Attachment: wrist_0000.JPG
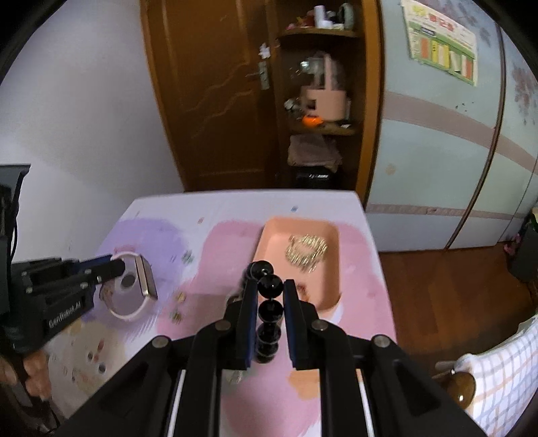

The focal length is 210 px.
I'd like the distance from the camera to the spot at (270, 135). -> 132.3 cm
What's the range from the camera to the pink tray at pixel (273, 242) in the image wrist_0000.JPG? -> 38.2 cm
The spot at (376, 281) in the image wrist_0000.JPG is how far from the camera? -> 30.1 cm
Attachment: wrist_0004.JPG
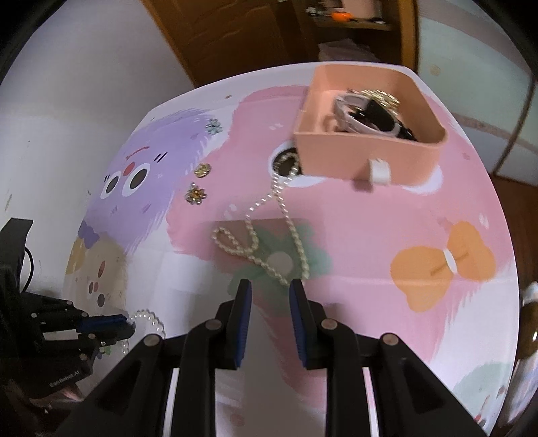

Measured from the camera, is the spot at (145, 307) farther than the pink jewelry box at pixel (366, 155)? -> yes
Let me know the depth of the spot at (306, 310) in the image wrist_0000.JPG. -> 8.8 cm
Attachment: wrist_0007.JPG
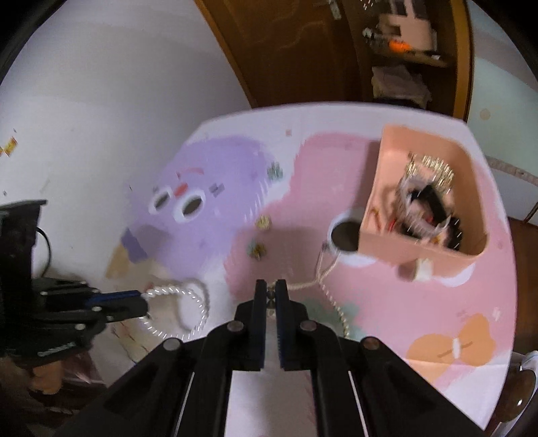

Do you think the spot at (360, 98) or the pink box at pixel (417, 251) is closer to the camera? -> the pink box at pixel (417, 251)
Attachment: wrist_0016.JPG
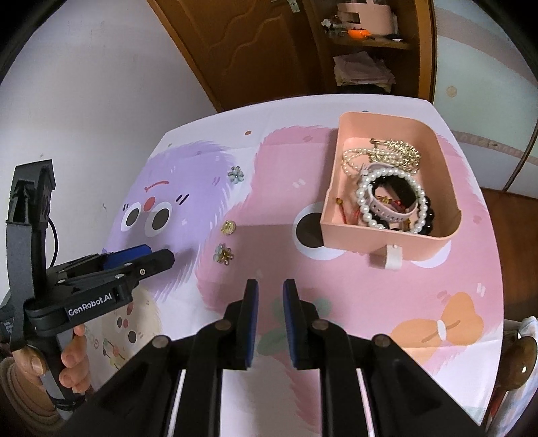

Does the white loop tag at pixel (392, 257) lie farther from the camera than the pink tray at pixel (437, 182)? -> no
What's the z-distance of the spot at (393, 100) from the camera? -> 27.9 cm
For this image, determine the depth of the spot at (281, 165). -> 27.3 cm
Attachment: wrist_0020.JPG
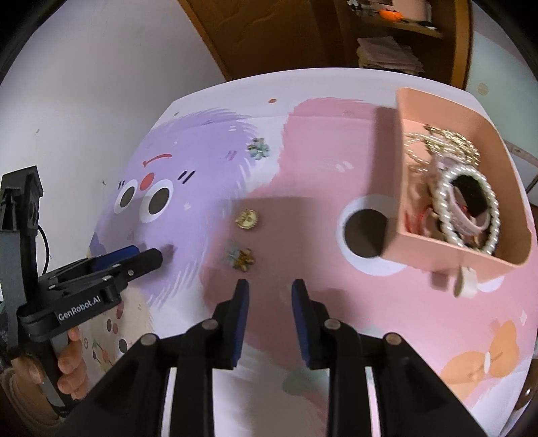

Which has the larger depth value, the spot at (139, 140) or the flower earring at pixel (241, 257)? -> the spot at (139, 140)
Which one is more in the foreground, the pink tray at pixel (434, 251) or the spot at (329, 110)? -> the pink tray at pixel (434, 251)
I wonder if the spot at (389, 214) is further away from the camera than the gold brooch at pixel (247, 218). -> no
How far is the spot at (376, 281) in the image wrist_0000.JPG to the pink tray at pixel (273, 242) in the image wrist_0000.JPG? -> 19.9 cm
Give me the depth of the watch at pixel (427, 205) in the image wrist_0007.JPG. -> 17.4 cm
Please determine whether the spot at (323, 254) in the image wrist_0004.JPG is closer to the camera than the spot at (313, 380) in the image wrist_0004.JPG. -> no
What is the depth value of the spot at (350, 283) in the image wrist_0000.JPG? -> 30.6 cm
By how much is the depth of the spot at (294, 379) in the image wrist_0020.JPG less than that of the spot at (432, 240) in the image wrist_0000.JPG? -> 88.6 cm
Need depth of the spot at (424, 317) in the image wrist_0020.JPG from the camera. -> 10.7 cm
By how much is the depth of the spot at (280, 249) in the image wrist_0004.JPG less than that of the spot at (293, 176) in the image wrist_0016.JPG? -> 9.9 cm
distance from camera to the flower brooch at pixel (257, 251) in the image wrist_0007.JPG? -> 23.3 cm
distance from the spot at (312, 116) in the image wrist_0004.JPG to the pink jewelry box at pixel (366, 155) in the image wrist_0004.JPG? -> 8.4 cm
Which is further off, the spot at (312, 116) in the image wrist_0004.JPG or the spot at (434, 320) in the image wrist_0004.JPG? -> the spot at (312, 116) in the image wrist_0004.JPG
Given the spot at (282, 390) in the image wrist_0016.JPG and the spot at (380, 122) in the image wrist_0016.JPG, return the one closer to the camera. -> the spot at (282, 390) in the image wrist_0016.JPG
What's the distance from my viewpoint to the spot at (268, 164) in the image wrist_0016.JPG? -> 28.1 cm
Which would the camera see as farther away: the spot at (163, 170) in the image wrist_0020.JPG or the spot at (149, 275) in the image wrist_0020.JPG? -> the spot at (163, 170) in the image wrist_0020.JPG
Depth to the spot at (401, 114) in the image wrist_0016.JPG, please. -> 25.6 cm
